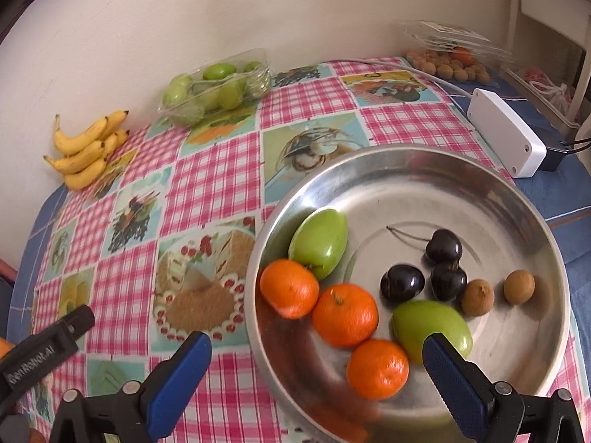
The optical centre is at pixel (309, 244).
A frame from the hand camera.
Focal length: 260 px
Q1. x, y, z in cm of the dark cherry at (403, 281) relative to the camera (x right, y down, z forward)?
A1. (5.6, 1.5, 15.4)

